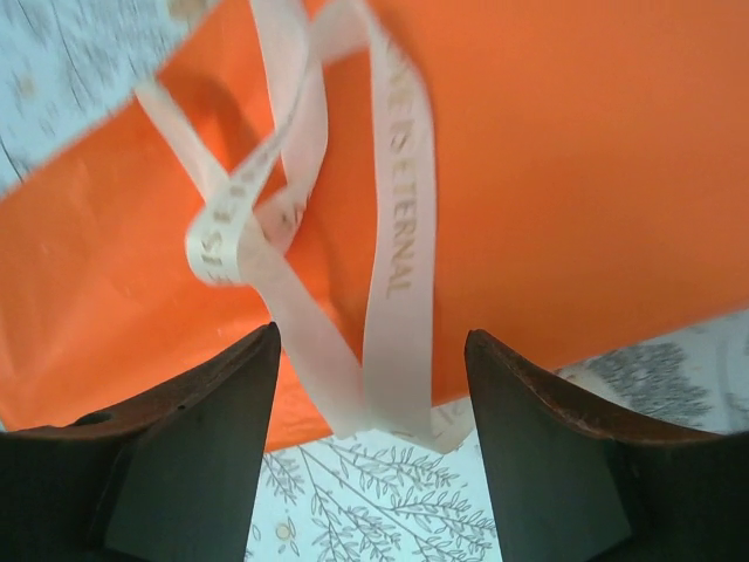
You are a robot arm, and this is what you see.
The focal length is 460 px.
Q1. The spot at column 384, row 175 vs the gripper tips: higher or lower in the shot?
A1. higher

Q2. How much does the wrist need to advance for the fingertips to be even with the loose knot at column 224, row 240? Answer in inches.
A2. 1.1 inches

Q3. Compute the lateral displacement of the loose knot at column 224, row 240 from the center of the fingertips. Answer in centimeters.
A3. 5.0 centimeters left

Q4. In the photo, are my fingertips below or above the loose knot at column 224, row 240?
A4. below

